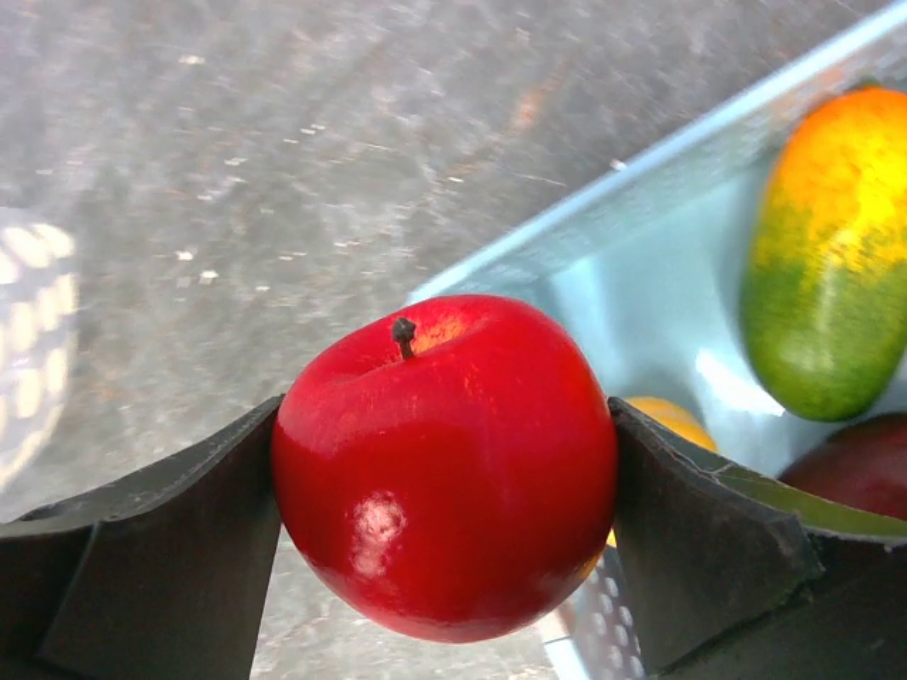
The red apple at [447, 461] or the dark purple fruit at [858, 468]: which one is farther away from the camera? The dark purple fruit is the farther one.
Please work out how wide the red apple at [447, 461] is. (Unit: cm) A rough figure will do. Close to 7 cm.
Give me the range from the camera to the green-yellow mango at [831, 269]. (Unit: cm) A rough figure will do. I'd say 19 cm.
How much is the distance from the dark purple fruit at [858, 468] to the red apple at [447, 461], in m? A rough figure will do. Around 0.18 m, point to point.
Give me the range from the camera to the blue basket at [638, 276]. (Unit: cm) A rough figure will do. The depth is 26 cm.
